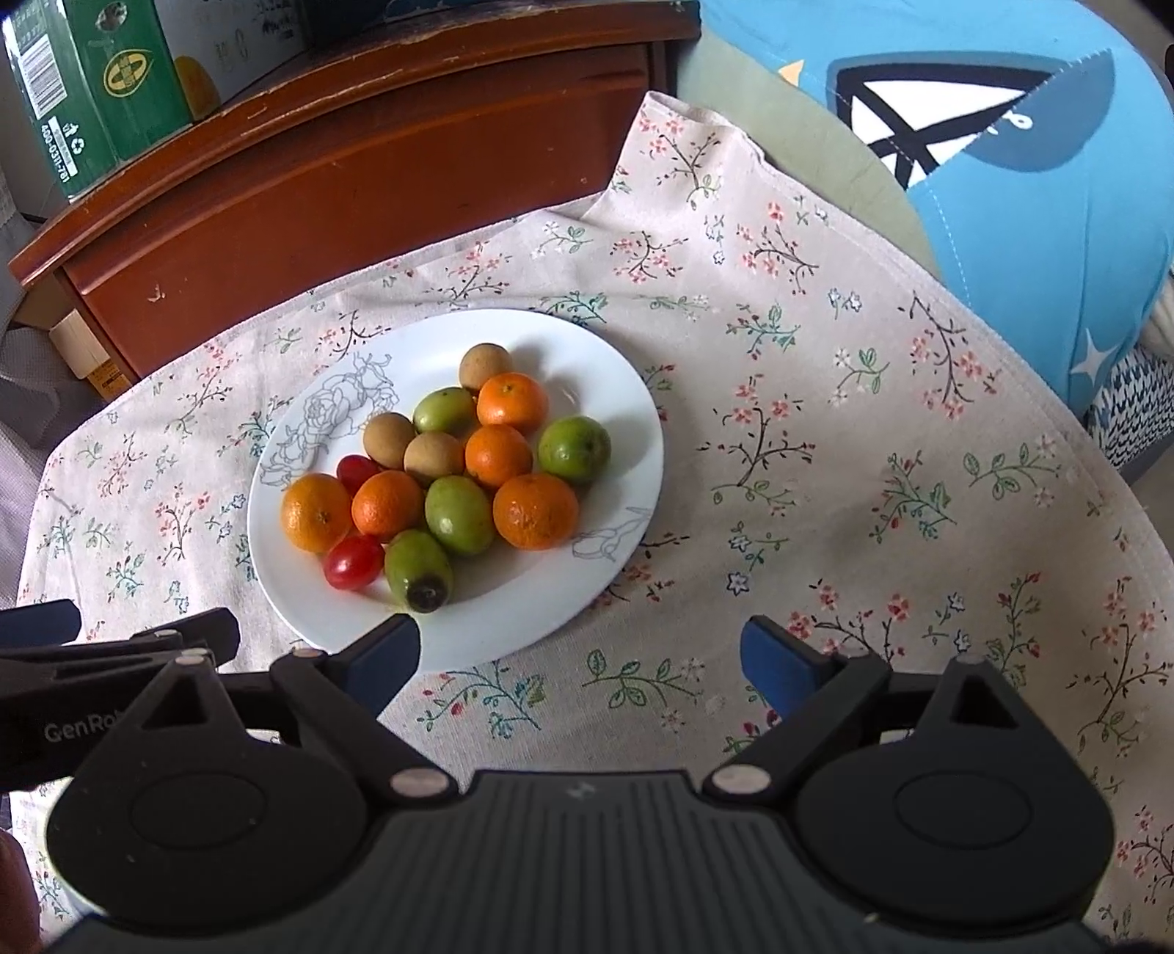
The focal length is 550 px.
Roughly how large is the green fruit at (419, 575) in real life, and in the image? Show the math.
Actual size ≈ 3.4 cm
Edges: (403, 531), (432, 611)
Apparent size = √((432 - 403)² + (611 - 531)²) = 85 px
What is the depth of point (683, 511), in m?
0.239
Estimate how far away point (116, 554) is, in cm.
25.5
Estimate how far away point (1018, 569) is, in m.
0.183
